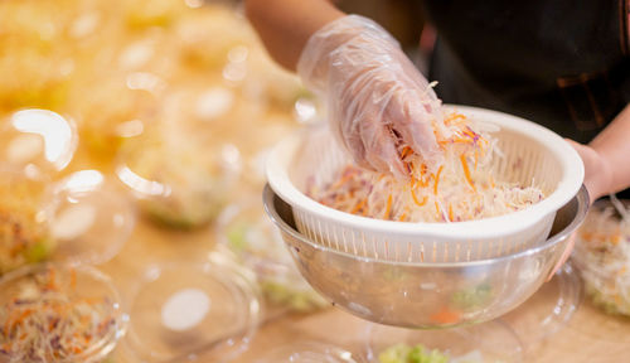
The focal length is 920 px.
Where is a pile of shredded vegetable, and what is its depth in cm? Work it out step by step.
Pixel: (431, 182)
Endpoints: (313, 197), (539, 189)
Size in the image = √((539 − 313)² + (197 − 189)²) = 226 px
Actual size ≈ 17.3 cm
Distance = focal length × actual size / size in the image = 920 × 17.3 / 226 = 70.4 cm
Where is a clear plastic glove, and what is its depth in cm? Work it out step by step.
Pixel: (372, 93)
Endpoints: (324, 27), (429, 164)
Size in the image = √((429 − 324)² + (164 − 27)²) = 173 px
Actual size ≈ 13.4 cm
Distance = focal length × actual size / size in the image = 920 × 13.4 / 173 = 71.3 cm
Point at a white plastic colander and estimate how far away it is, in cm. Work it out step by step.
Pixel: (431, 237)
Endpoints: (280, 197), (577, 189)
Size in the image = √((577 − 280)² + (197 − 189)²) = 297 px
Actual size ≈ 21.4 cm
Distance = focal length × actual size / size in the image = 920 × 21.4 / 297 = 66.3 cm
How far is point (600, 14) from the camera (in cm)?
80.2
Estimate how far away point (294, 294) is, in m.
0.84
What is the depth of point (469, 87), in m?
0.96
